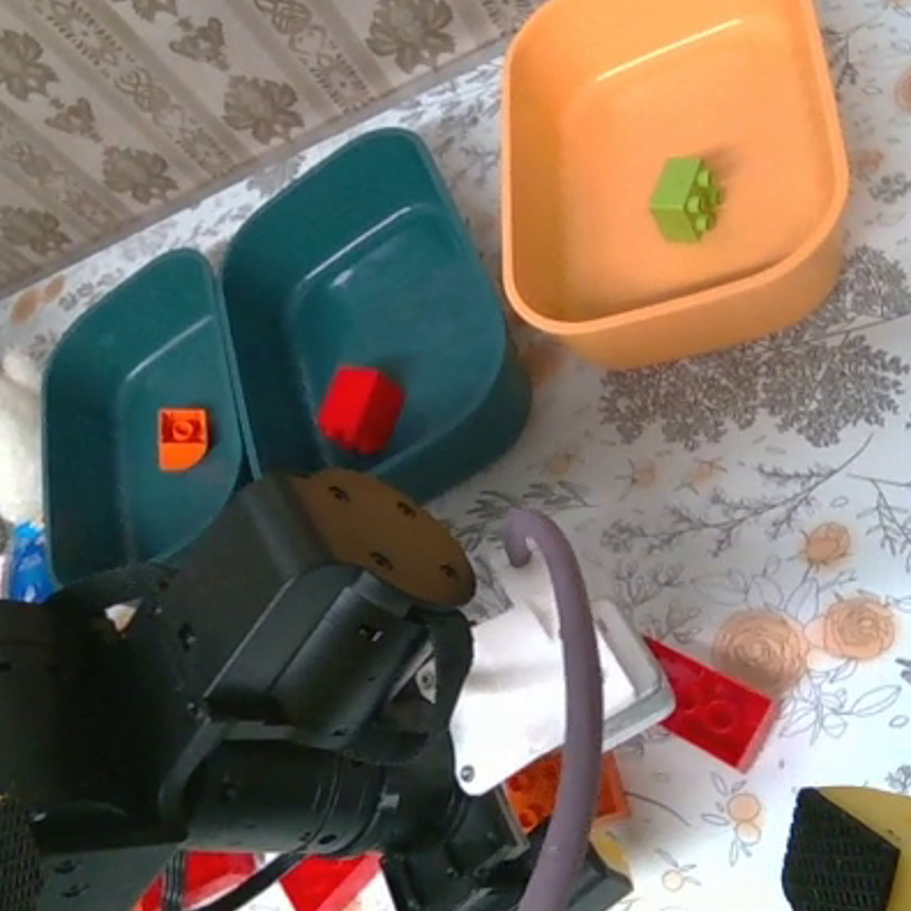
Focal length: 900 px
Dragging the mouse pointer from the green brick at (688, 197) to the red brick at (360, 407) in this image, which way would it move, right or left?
left
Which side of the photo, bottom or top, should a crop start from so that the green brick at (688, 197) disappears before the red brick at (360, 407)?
top
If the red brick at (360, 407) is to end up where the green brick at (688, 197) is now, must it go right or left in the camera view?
right
